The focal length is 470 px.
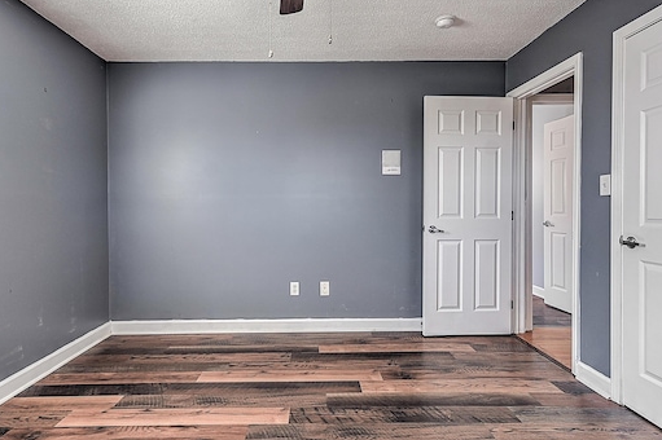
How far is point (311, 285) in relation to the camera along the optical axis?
4147mm

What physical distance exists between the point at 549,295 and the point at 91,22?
5175 millimetres

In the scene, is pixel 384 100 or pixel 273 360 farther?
pixel 384 100

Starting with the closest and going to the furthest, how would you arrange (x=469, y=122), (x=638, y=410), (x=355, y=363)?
(x=638, y=410) < (x=355, y=363) < (x=469, y=122)

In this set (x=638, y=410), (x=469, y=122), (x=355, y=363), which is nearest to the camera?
(x=638, y=410)

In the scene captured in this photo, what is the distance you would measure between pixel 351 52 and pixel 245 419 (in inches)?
113

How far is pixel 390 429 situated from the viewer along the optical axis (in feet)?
7.79

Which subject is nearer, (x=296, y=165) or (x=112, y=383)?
(x=112, y=383)

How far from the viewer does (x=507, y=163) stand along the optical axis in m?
3.99

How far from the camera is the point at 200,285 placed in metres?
4.10

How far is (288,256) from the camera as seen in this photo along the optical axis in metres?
4.14

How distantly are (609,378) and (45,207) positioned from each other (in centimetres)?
366

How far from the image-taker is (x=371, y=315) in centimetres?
418

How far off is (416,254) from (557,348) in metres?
1.30

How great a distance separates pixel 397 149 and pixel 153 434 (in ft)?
9.48

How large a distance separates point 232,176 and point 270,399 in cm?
204

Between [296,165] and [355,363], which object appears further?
[296,165]

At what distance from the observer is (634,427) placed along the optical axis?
2.43 m

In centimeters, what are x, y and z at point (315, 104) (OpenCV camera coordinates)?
(-14, -102, 411)

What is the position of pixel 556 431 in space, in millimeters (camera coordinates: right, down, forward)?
(1107, 1041, 2376)

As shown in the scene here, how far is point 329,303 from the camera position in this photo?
4169mm

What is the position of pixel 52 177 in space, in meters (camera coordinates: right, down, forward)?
(-1.91, -0.29, 3.15)

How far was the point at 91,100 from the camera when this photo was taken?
3708mm
